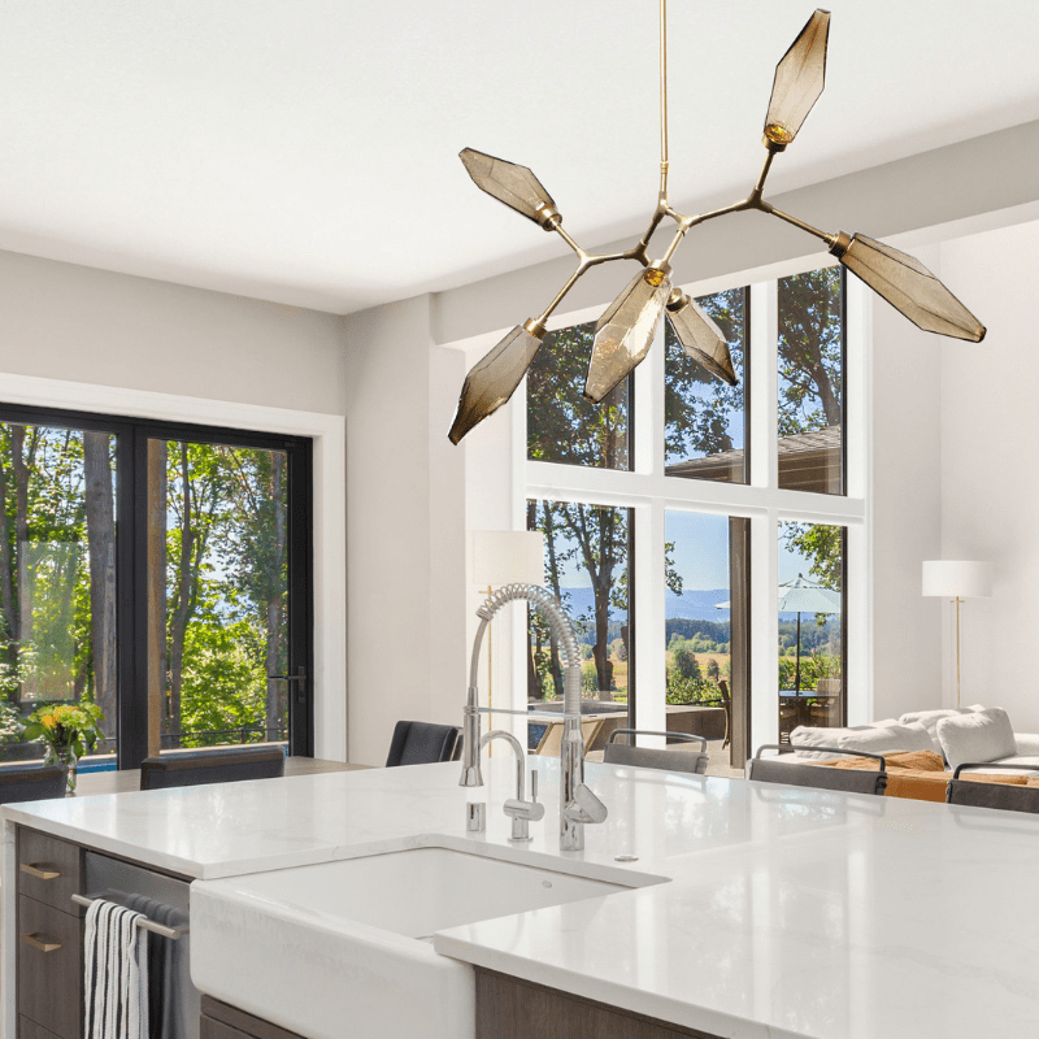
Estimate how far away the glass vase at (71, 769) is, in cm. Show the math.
Edge pixels: (71, 744), (70, 791)
Actual size: about 18.9 cm
Size in the image = sqrt((71 - 70)^2 + (791 - 744)^2) = 47 px
Focal length: about 1160 px
Distance from the camera = focal length * actual size / size in the image = 1160 * 18.9 / 47 = 466.5 cm
